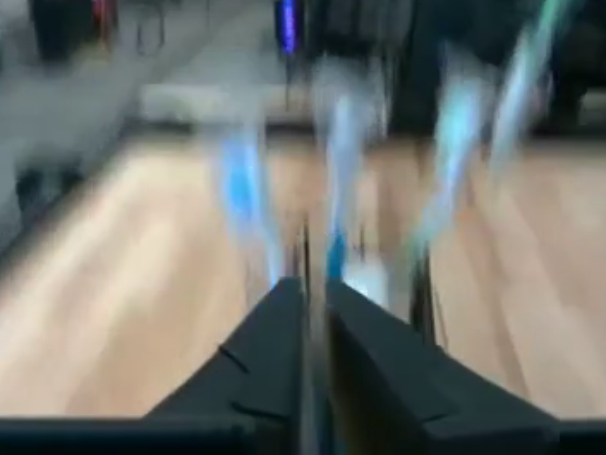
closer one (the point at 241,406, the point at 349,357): The point at 241,406.
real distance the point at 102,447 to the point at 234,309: 50.2 cm.
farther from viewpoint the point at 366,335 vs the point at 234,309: The point at 234,309.
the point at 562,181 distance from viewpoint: 77.0 cm.
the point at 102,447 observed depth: 3.5 cm.
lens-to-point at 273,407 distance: 6.1 cm.
